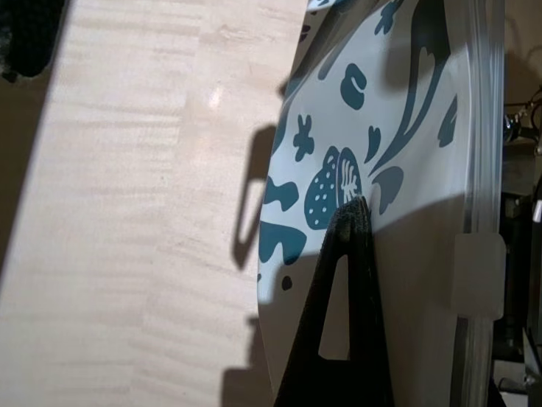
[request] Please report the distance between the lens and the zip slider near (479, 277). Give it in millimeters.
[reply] 65
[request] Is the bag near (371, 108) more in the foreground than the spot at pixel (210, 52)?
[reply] Yes.
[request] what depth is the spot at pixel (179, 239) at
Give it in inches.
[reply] 11
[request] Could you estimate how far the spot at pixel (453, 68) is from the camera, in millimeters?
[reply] 86
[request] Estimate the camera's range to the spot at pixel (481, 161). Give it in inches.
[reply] 3
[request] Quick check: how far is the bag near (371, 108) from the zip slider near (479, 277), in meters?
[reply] 0.07
